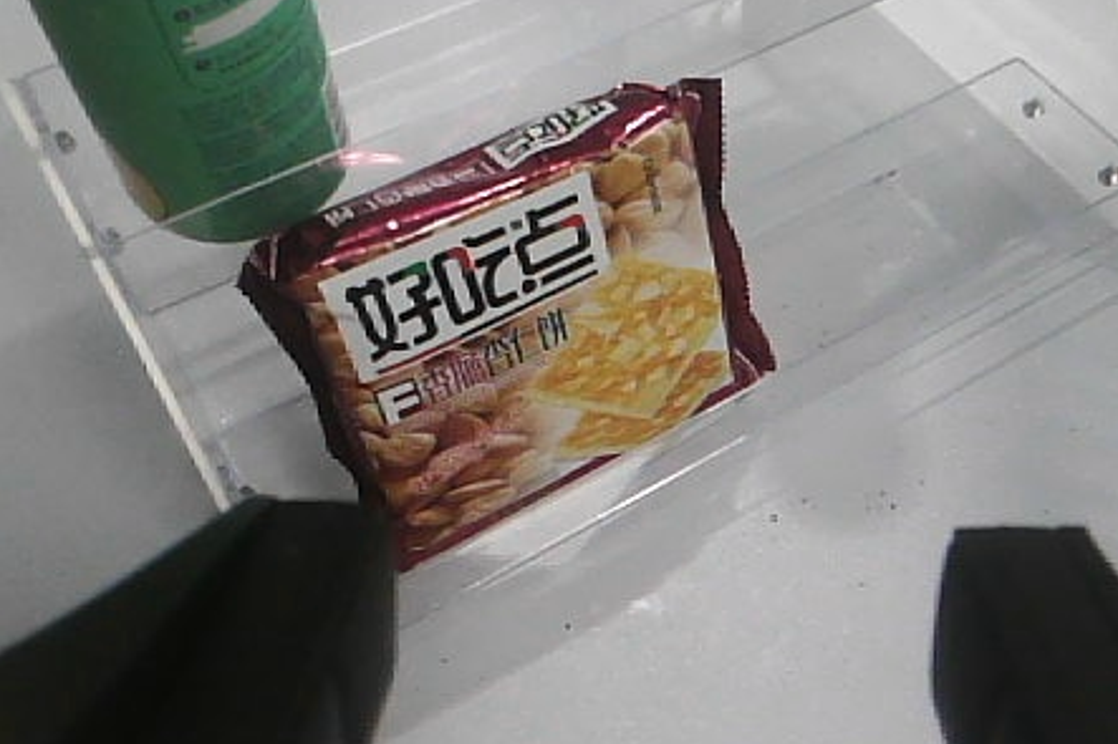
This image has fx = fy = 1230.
> Give me the depth of the red snack bag seen at (x=511, y=316).
35.3 cm
> Let's figure out how wide the red snack bag seen at (x=511, y=316) is.
13.3 cm
